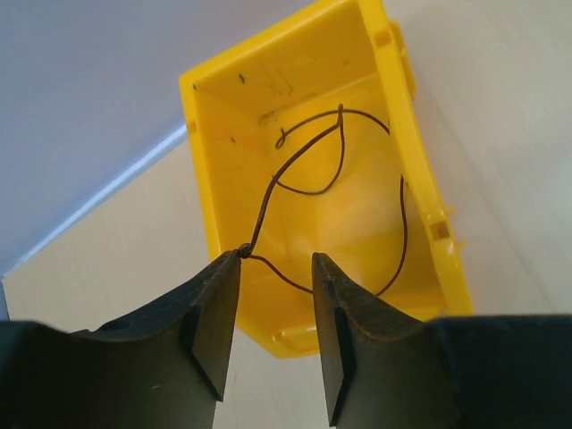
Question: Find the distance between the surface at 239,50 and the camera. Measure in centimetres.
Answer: It's about 18.7 centimetres away.

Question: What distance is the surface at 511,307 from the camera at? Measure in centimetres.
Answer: 19.4 centimetres.

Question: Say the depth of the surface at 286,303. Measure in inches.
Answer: That's 8.9 inches.

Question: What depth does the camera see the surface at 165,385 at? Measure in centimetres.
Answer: It's 6.1 centimetres away.

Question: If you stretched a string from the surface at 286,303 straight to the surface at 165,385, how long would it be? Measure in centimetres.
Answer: 16.7 centimetres or so.

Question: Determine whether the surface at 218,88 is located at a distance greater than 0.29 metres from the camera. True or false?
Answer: false

